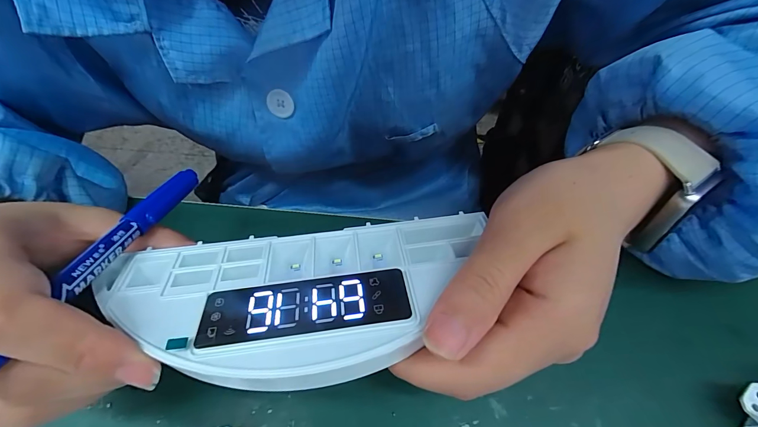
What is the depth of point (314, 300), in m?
0.127
